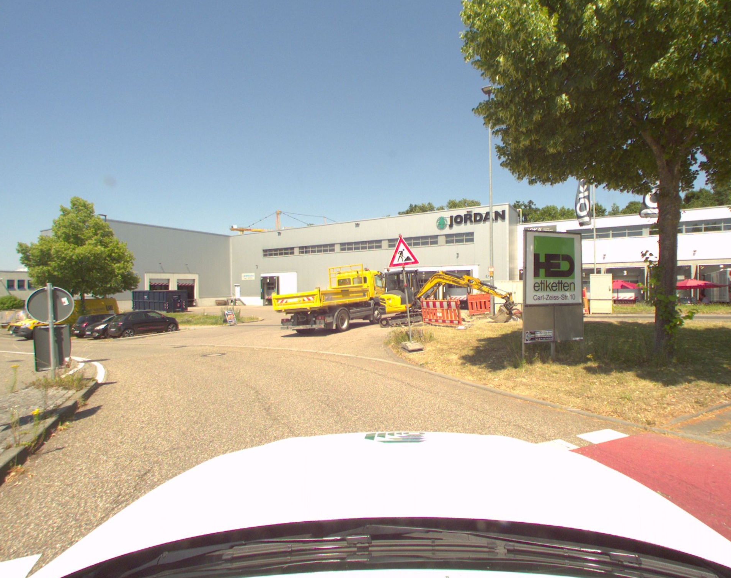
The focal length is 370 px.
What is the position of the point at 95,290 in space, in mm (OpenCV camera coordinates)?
(-18337, 98, 26666)

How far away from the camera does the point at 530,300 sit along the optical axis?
271 inches

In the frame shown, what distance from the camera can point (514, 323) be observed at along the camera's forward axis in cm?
1273

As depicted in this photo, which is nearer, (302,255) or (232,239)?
(302,255)

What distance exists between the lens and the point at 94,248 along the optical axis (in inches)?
1002

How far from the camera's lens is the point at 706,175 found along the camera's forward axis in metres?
7.34

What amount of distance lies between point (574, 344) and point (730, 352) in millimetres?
2677

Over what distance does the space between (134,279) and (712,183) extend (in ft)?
105

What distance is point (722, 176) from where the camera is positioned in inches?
288

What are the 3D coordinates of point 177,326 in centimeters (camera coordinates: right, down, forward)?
(-1197, 240, 2468)

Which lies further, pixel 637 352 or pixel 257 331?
pixel 257 331

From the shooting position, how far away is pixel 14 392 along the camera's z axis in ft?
22.2

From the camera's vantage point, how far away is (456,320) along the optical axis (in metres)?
13.6

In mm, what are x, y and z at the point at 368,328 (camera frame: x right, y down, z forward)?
(180, 1706, 16529)

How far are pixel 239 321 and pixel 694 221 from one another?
45793 millimetres

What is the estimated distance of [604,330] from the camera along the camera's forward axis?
1004 centimetres

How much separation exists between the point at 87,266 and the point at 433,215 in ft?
106

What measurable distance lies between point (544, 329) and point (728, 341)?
4.48 meters

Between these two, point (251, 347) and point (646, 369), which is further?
point (251, 347)

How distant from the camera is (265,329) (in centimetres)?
2103

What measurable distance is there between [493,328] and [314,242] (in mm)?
42714

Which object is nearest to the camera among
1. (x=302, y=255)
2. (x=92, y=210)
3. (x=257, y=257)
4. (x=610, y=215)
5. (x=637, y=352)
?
(x=637, y=352)

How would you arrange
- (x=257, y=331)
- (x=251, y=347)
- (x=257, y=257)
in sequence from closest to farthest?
1. (x=251, y=347)
2. (x=257, y=331)
3. (x=257, y=257)
